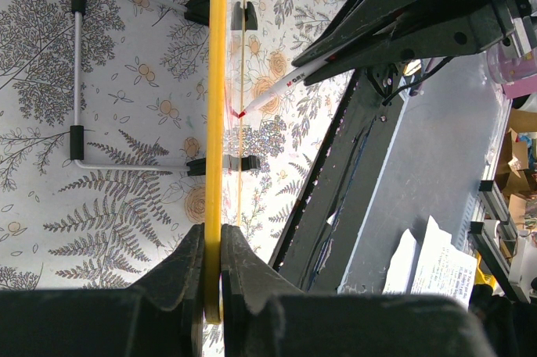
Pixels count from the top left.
Is the target, the marker @ (304,70), left or right of where the fingers are?
right
Robot, how far forward along the gripper's axis is the marker @ (304,70) from your fingertips? Give it in m. Leave out the unit.
0.148
